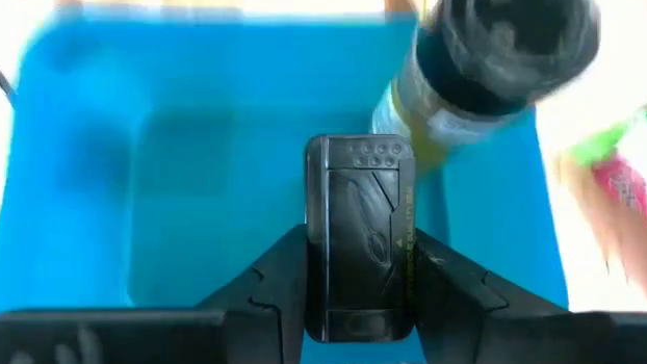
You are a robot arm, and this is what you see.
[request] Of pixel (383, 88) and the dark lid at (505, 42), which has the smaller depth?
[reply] The dark lid at (505, 42)
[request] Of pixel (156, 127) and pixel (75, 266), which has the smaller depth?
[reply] Pixel (75, 266)
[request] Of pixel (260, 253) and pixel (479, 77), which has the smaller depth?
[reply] Pixel (479, 77)
